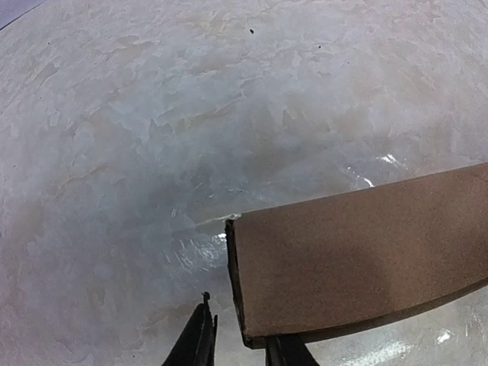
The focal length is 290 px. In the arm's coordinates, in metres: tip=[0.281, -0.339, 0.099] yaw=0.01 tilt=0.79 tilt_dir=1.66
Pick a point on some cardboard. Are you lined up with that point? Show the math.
Cardboard: at (338, 264)
Where the gripper would land if lowered straight down: (249, 291)
Error right in the image ≈ 0.035 m
Error up in the image ≈ 0.016 m
Image right, in the arm's axes = (cos(yaw), sin(yaw)) = (cos(0.01), sin(0.01)) = (1.000, 0.010)
Image up, in the arm's axes = (-sin(yaw), cos(yaw)) = (-0.010, 1.000)
Move = error right · image right + error up · image up = 0.035 · (1.000, 0.010) + 0.016 · (-0.010, 1.000) = (0.035, 0.016) m
Goal = tip + move = (0.281, -0.339) + (0.035, 0.016) = (0.316, -0.323) m
Distance to move = √(0.035² + 0.016²) = 0.038 m
Lined up (within 0.02 m)? 0.038 ≥ 0.02, so no
